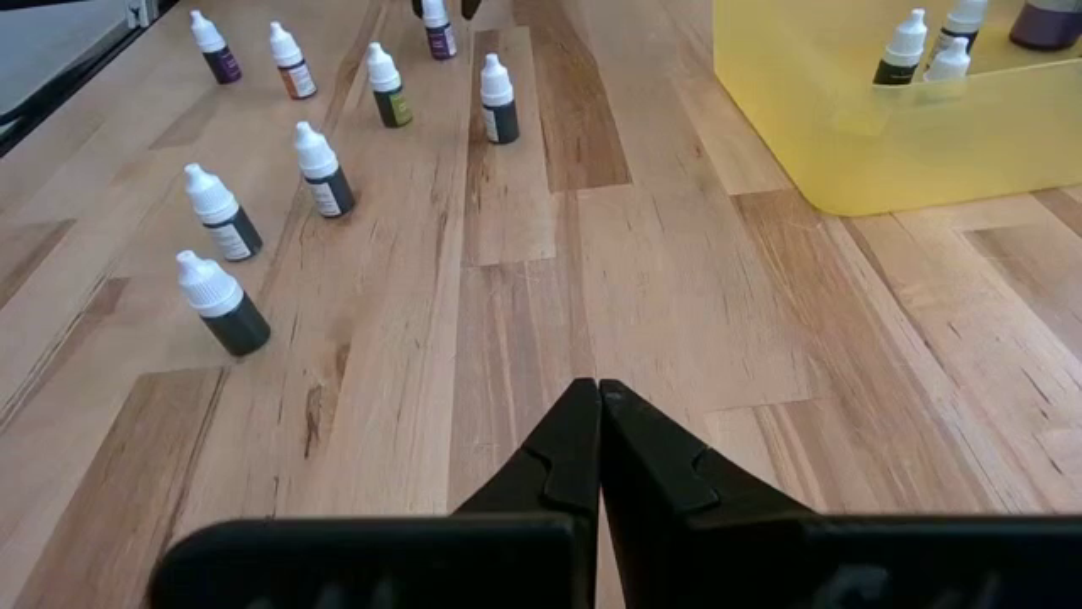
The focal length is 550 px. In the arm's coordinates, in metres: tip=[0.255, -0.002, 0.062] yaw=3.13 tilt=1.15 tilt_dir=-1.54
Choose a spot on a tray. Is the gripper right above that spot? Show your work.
Tray: pixel (879, 153)
Where the gripper would land: (607, 549)
Gap right in the image: about 0.124 m
Gap up in the image: about 0.137 m
Image right, in the arm's axes = (cos(yaw), sin(yaw)) = (cos(3.13), sin(3.13)) = (-1.000, 0.012)
Image up, in the arm's axes = (-sin(yaw), cos(yaw)) = (-0.012, -1.000)
Move = gap right * image right + gap up * image up = 0.124 * (-1.000, 0.012) + 0.137 * (-0.012, -1.000) = (-0.126, -0.136) m
New position = tip + move = (0.255, -0.002) + (-0.126, -0.136) = (0.129, -0.138) m
Distance to move = sqrt((-0.126)^2 + (-0.136)^2) = 0.185 m
Lined up (within 0.02 m)? 0.185 >= 0.02, so no
